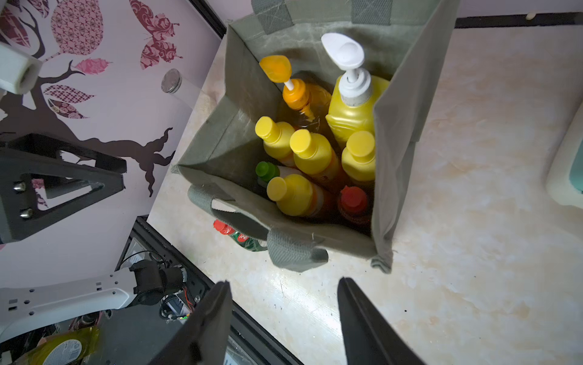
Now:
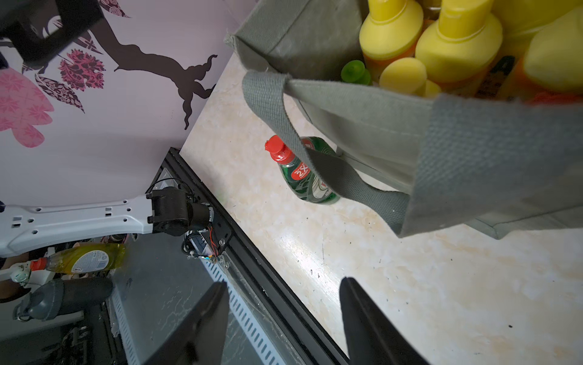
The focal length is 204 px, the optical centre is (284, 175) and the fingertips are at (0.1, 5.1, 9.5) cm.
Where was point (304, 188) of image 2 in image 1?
[251, 244]
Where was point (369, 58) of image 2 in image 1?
[271, 157]
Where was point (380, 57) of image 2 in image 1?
[276, 158]
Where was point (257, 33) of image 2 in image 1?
[195, 156]
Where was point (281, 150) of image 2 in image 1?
[225, 227]
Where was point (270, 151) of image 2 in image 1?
[217, 228]
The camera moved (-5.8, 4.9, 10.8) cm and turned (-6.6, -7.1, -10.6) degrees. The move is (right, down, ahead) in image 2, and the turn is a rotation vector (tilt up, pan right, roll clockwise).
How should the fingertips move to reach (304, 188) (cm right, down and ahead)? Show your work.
In image 1: (251, 244)
Lens distortion: small
With the camera's turn undone = (251, 244) rotated by (6.6, 7.1, 10.6) degrees = (268, 213)
Parallax in x = 268 - 304 = -36 px
Pixels from centre = 268 - 284 = -16 px
Depth = (focal length × move right - pixels from centre × move ahead) / parallax = (204 × (-5.8) - (-16) × 10.8) / (-36) = (-1183.2 - (-172.8)) / (-36) = -1010.4 / (-36) = 28.1 cm
Right of the camera ≈ 2.8 cm
Down from the camera ≈ 1.6 cm
From the fingertips = (right, down, depth) - fingertips = (2.8, 1.6, 28.1) - (0.1, 5.1, 9.5) = (2.7, -3.5, 18.6) cm
Would the fingertips close on that exact spot? no
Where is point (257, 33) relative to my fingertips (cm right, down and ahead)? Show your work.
In image 1: (195, 156)
Lens distortion: small, but non-square pixels can throw off triangulation
Depth ≈ 16.2 cm
Right of the camera ≈ -2.1 cm
Down from the camera ≈ -10.5 cm
From the fingertips = (right, down, depth) - fingertips = (-2.1, -10.5, 16.2) - (0.1, 5.1, 9.5) = (-2.2, -15.6, 6.7) cm
Would the fingertips close on that exact spot? no
